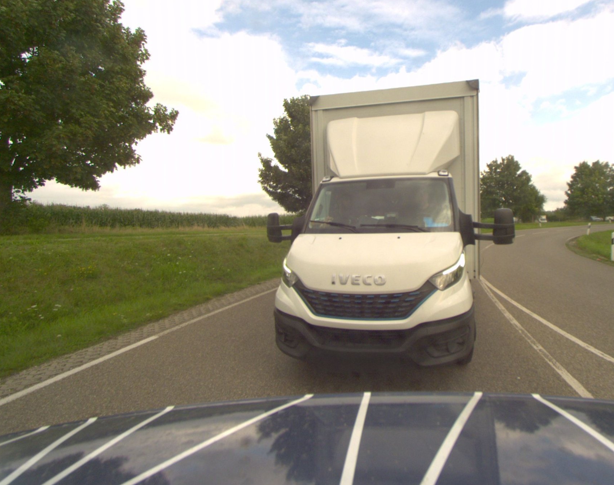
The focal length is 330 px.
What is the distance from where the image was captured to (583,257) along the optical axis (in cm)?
1222

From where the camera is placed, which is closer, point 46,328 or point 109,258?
point 46,328

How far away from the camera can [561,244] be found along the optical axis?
1701 centimetres

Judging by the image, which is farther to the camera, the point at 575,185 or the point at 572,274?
the point at 575,185

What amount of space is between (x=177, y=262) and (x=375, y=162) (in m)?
7.60

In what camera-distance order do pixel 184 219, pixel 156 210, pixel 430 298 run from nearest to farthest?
pixel 430 298 < pixel 156 210 < pixel 184 219

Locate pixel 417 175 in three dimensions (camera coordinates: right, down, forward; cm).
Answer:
(139, -82, 379)

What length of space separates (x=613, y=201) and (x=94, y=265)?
2734 inches

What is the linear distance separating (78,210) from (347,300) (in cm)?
2950

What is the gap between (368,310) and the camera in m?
2.69

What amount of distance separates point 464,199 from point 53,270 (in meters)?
8.24

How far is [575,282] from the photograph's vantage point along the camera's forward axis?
7555 millimetres

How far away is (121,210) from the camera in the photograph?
28068 mm

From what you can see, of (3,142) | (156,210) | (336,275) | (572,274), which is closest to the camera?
(336,275)

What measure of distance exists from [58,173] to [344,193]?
12795 millimetres

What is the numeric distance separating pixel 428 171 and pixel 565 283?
6721 millimetres

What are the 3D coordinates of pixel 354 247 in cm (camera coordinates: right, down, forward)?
(49, 4, 312)

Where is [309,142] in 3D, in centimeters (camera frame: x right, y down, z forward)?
(11, -157, 518)

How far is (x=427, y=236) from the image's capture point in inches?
130

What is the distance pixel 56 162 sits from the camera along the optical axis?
1245 centimetres

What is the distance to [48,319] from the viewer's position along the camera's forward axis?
6715 mm

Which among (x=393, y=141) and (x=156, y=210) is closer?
(x=393, y=141)

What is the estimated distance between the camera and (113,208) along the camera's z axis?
101 ft
